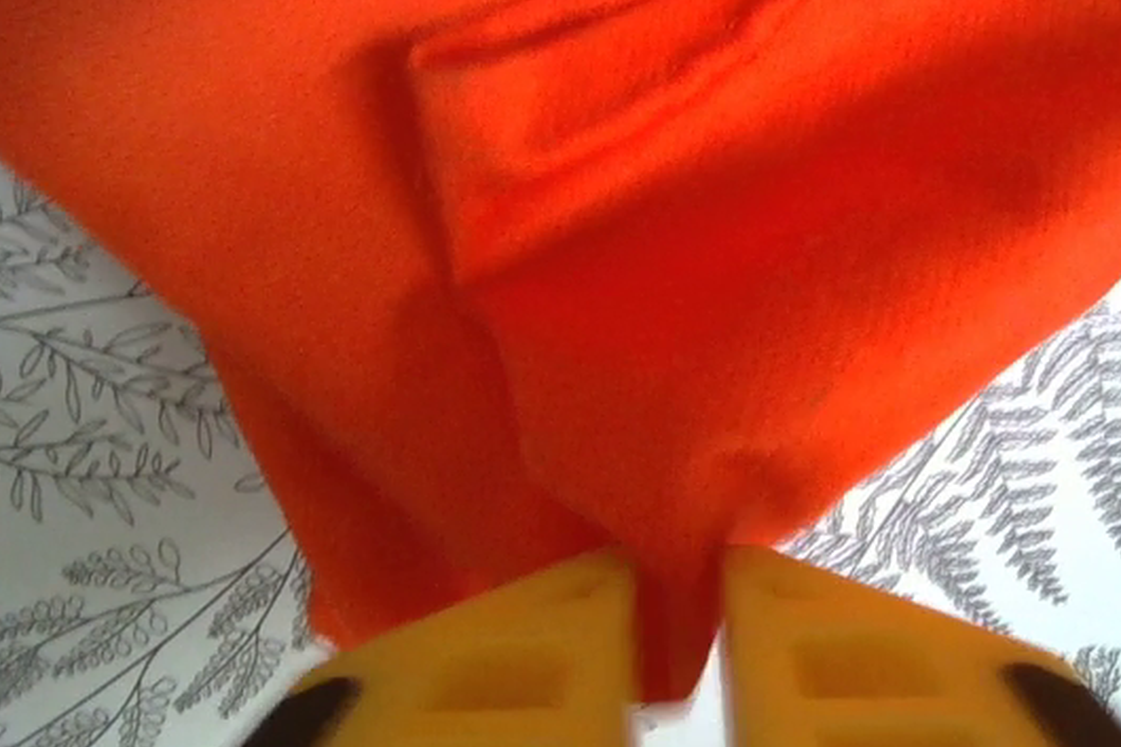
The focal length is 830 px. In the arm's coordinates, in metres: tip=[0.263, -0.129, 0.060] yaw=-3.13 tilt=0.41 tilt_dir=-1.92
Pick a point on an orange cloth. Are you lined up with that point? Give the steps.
Orange cloth: at (599, 147)
Spot straight below the gripper: (680, 582)
Gap right in the image ≈ -0.005 m
Gap up in the image ≈ 0.052 m
Image right, in the arm's axes = (cos(yaw), sin(yaw)) = (cos(-3.13), sin(-3.13)) = (-1.000, -0.012)
Image up, in the arm's axes = (-sin(yaw), cos(yaw)) = (0.012, -1.000)
Move = gap right * image right + gap up * image up = -0.005 * (-1.000, -0.012) + 0.052 * (0.012, -1.000) = (0.006, -0.052) m
New position = tip + move = (0.263, -0.129) + (0.006, -0.052) = (0.269, -0.181) m
Length of the move = sqrt(0.006^2 + (-0.052)^2) = 0.052 m
Lined up (within 0.02 m)? 0.052 >= 0.02, so no
